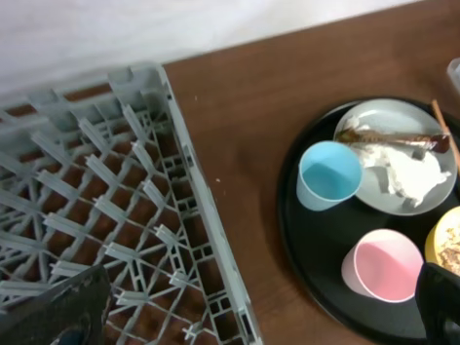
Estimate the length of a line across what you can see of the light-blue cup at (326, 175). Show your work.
Actual size: about 8.5 cm
Endpoints: (311, 145), (340, 202)
Size in pixels = sqrt((340 - 311)^2 + (202 - 145)^2) = 64 px
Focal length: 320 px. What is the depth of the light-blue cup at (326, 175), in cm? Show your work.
Distance = focal length * actual size / size in pixels = 320 * 8.5 / 64 = 42.5 cm
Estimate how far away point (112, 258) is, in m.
0.392
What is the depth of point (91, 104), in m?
0.430
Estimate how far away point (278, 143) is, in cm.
48.9
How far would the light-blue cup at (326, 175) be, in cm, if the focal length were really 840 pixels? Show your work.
Distance = focal length * actual size / size in pixels = 840 * 8.5 / 64 = 111.6 cm
